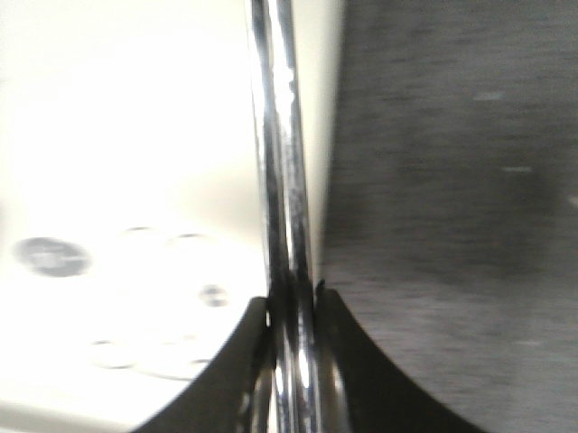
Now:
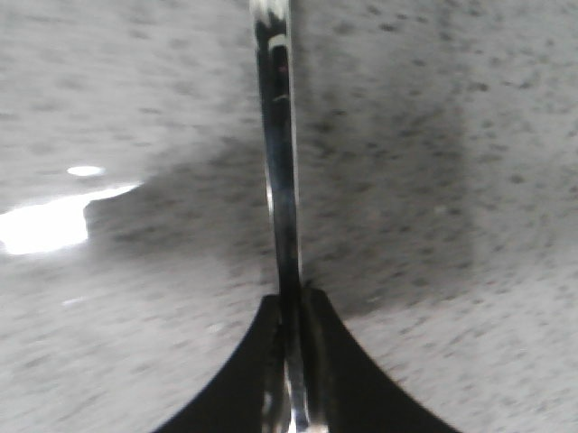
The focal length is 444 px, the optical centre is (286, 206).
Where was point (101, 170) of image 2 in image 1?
out of view
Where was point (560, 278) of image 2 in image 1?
out of view
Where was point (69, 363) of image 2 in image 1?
out of view
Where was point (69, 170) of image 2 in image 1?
out of view
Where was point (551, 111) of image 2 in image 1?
out of view
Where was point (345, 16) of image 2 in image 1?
out of view
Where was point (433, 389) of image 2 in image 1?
out of view
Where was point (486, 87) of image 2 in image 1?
out of view
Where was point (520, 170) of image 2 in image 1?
out of view
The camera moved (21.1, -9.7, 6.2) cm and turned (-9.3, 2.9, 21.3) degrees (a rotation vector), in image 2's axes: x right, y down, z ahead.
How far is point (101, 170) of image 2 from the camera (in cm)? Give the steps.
In image 1: out of view, so can't triangulate
Estimated depth ≈ 11.1 cm
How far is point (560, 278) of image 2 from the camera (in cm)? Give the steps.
In image 1: out of view, so can't triangulate
Estimated depth ≈ 13.3 cm
